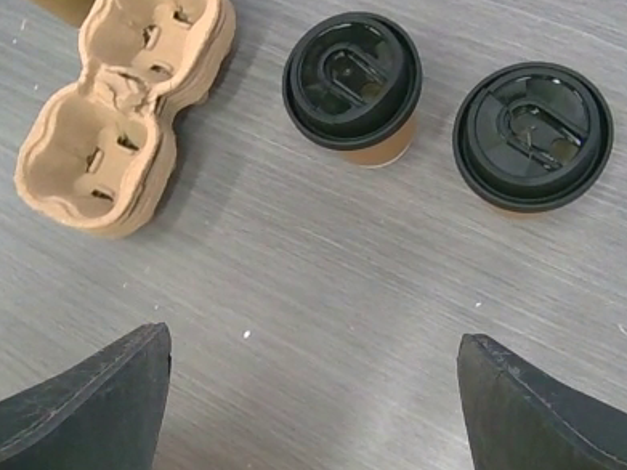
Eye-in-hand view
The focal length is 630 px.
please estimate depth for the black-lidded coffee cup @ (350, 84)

Approx. 386 millimeters

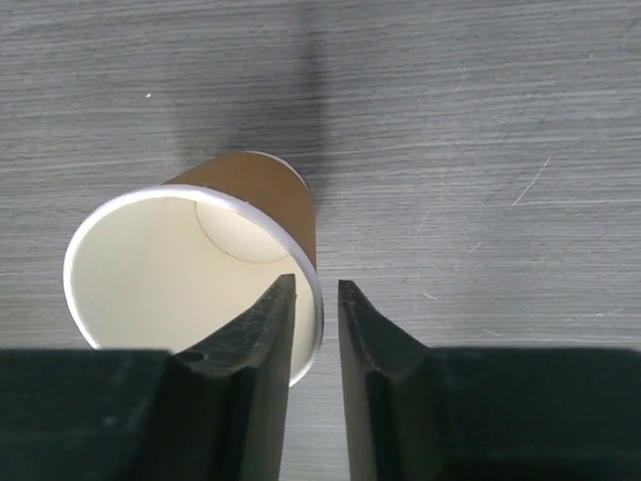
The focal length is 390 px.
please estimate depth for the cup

Approx. 184 millimeters

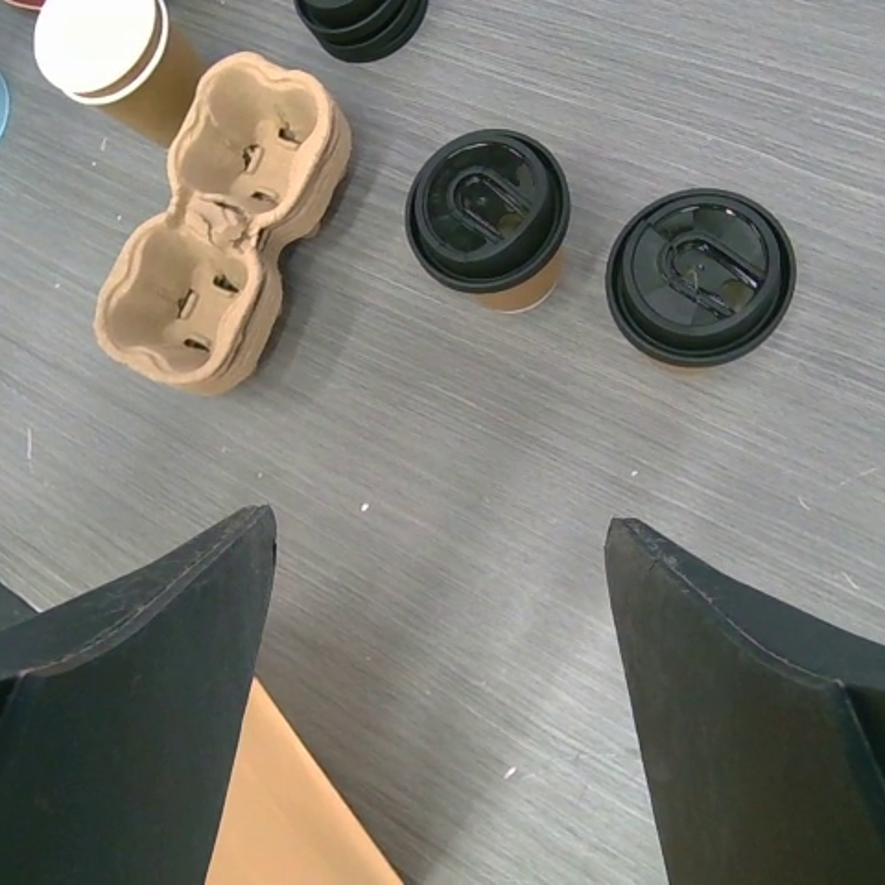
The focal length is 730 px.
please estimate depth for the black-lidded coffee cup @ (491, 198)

Approx. 376 millimeters

